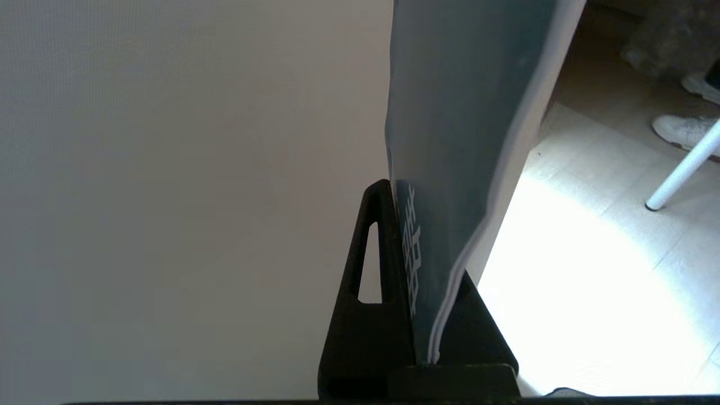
Compare the depth of the spot at <374, 137> and the spot at <381, 195>; which is closer to the camera?
Answer:
The spot at <381, 195>.
Compare the spot at <560, 367> with the spot at <183, 30>: which one is closer to the camera?
Answer:
The spot at <183, 30>.
How far is it from the spot at <183, 30> over to the spot at <560, 367>? Give it in cm.
Answer:
106.5 centimetres.
Which has the larger distance to the camera, the spot at <183, 316> or the spot at <648, 115>?
Answer:
The spot at <648, 115>.
From the camera's point of view, is the spot at <124, 376> more than 100 centimetres away? Return a boolean.
Answer:
False
Straight-line distance, the spot at <374, 137> to the spot at <124, 376>? Give it in cm.
Answer:
39.3 centimetres.
